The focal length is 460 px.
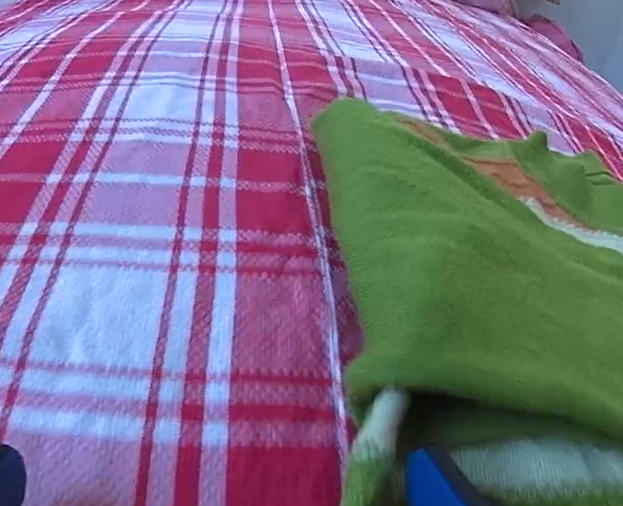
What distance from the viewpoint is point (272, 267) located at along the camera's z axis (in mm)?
171

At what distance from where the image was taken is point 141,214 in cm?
18.0

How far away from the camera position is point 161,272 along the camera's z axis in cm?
15.9

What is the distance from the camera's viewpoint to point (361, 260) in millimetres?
158

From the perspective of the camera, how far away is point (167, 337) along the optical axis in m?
0.139

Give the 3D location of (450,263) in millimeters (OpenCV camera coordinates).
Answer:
(47, 3, 151)

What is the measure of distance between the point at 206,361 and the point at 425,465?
0.238 ft

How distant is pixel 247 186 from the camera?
20.7 cm

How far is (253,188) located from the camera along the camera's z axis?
0.680 feet

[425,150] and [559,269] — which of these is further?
[425,150]

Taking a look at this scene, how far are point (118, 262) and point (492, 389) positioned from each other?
0.437 feet

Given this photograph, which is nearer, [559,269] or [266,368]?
[266,368]

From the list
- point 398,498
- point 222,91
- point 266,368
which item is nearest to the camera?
point 398,498

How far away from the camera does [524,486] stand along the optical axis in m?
0.115

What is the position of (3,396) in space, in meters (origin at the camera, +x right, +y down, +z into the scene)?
(-0.090, 0.041, 0.109)

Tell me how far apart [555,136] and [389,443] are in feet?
1.199

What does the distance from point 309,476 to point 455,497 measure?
0.152ft

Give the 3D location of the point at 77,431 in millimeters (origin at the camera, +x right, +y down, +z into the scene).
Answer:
(-63, 49, 108)

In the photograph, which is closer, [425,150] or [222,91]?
[425,150]

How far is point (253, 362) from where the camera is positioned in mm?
139

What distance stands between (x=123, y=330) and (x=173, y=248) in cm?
4.2

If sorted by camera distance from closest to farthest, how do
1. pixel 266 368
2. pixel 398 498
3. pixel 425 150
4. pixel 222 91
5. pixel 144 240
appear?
pixel 398 498, pixel 266 368, pixel 144 240, pixel 425 150, pixel 222 91

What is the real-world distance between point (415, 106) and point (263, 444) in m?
0.278
